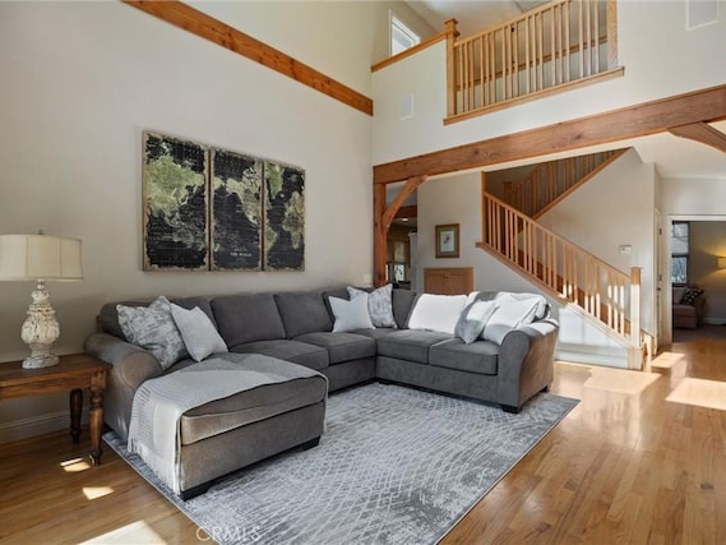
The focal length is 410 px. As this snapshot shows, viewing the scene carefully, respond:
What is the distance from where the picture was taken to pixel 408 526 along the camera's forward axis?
5.76 ft

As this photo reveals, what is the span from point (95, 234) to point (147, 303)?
631 mm

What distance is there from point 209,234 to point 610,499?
11.3 ft

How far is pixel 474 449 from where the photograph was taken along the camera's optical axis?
2498mm

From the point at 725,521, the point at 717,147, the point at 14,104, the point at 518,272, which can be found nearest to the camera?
the point at 725,521

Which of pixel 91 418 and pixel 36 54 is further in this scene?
pixel 36 54

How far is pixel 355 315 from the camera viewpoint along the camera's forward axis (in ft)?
14.0

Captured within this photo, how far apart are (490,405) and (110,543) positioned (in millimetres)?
2605

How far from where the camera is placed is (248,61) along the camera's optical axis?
13.6 ft

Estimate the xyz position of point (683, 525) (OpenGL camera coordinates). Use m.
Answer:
(1.40, -1.10, -1.77)

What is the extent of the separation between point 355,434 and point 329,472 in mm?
524

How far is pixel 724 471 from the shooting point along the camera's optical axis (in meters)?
2.23

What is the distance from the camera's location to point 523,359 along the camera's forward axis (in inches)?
122

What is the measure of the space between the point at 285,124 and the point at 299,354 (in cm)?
263

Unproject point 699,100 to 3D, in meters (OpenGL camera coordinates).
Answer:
(2.73, 1.39, -3.28)

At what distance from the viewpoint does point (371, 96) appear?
223 inches

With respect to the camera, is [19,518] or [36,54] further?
[36,54]

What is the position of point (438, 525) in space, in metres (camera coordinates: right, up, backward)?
(0.33, -1.09, -1.76)

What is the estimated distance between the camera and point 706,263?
27.7 ft

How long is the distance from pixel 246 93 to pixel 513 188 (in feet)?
16.7

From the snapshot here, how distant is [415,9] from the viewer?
644 cm

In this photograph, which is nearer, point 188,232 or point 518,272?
point 188,232

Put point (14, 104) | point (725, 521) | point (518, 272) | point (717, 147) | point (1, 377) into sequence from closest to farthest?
point (725, 521)
point (1, 377)
point (14, 104)
point (717, 147)
point (518, 272)
